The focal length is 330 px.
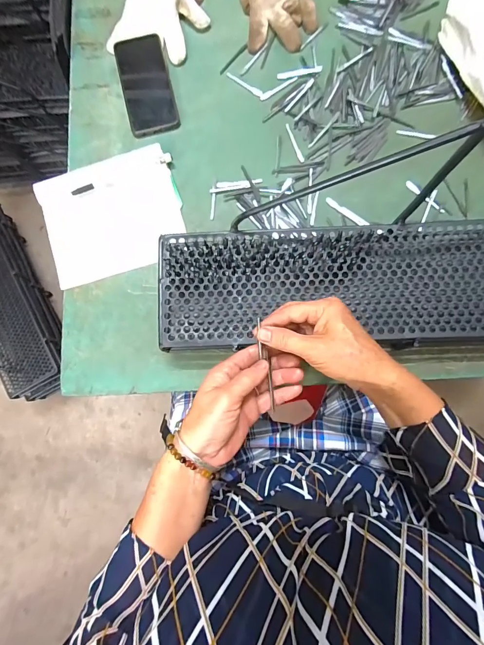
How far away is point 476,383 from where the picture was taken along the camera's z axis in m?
1.01

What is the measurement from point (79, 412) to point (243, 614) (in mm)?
1005

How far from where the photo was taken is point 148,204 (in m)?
0.49

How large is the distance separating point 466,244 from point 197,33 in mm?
527

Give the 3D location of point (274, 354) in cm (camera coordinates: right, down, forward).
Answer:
(3.5, 3.4, 34.4)

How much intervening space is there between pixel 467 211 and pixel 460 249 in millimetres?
128

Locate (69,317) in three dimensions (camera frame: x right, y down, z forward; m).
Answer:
(-0.247, -0.007, 0.467)

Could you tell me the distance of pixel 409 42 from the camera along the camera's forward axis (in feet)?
1.69

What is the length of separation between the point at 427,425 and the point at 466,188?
387 mm

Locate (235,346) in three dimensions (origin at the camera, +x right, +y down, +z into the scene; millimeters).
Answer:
(-8, 29, 387)

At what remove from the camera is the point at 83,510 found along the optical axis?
1.03 metres

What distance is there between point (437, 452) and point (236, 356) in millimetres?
201

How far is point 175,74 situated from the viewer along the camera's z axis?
524 mm

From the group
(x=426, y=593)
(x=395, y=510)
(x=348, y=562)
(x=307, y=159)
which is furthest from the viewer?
(x=307, y=159)

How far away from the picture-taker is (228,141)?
1.653 ft

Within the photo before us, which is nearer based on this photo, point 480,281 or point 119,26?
point 480,281

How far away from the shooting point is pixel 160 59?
0.52m

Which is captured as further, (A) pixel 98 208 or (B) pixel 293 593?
(A) pixel 98 208

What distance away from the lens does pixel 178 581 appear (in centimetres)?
24.7

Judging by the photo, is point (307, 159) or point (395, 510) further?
point (307, 159)

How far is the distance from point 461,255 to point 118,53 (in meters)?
0.60

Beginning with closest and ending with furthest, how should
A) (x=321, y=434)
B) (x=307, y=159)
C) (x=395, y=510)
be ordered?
(x=395, y=510), (x=321, y=434), (x=307, y=159)

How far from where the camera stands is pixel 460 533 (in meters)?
0.30
